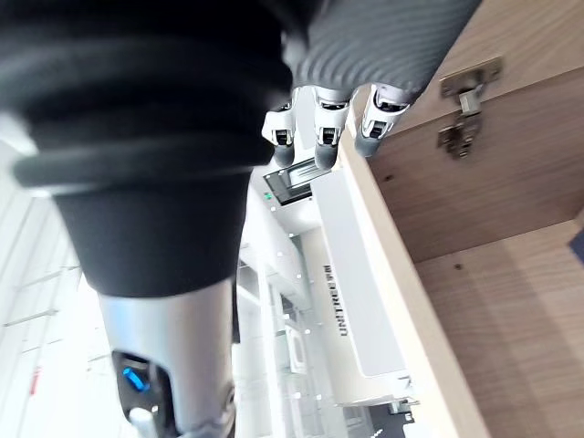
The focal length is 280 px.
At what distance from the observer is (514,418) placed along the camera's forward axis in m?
0.349

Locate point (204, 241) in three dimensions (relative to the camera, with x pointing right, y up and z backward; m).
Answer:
(-0.017, -0.002, -0.060)

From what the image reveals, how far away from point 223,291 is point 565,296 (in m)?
0.531

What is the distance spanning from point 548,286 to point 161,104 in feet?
1.798

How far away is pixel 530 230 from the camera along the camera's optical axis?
1.399 feet

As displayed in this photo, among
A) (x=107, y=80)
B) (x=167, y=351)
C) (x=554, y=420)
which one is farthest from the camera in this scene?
(x=554, y=420)

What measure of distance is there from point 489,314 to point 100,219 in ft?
1.674

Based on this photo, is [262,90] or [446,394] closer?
[262,90]

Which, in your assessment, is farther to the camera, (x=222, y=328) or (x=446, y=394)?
(x=446, y=394)

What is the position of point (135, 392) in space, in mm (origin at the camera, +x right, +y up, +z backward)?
(-35, -38, -63)

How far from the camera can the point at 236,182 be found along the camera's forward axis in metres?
0.064

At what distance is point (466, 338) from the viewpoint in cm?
40.3

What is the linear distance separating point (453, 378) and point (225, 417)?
0.460 ft

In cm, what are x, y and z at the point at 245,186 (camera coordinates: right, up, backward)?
(-0.9, 1.0, -6.2)

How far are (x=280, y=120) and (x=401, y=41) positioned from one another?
0.332ft

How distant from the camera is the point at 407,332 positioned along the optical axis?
19.5 cm

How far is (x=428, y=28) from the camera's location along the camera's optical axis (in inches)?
2.88

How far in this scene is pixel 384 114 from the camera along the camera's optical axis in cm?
14.8

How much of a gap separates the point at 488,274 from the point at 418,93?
1.429 ft

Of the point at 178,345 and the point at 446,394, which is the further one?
the point at 446,394

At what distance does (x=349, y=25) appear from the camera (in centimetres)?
7.4

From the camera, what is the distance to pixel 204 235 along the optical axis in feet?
0.197

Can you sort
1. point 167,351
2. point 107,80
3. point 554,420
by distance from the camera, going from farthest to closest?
point 554,420 → point 167,351 → point 107,80
